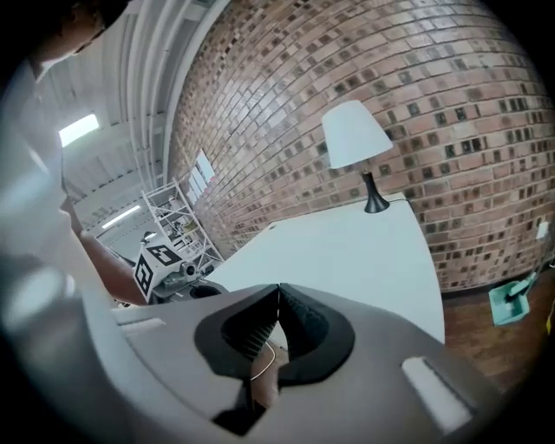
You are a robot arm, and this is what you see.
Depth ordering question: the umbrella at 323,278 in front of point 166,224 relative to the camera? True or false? No umbrella in this image.
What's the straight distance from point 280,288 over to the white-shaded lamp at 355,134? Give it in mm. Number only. 415
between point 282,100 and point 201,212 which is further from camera point 201,212
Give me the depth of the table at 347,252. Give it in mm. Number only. 314
